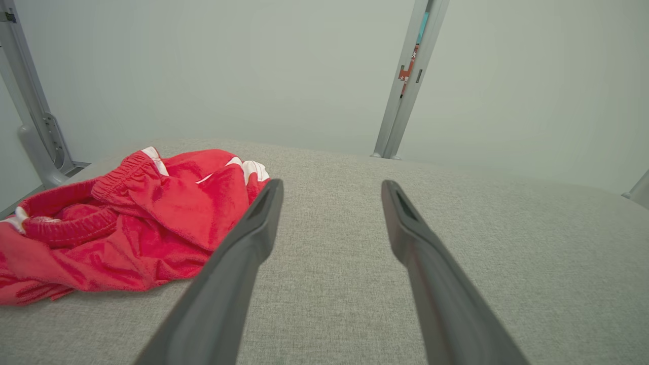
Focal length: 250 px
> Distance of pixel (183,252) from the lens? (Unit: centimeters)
20.0 centimeters.
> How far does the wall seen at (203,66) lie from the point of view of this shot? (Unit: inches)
25.1 inches.
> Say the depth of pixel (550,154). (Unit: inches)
30.8 inches.
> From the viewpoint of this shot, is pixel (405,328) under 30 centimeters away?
Yep.
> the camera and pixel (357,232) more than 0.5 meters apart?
Nope.
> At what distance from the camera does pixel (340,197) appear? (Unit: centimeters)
31.9 centimeters.
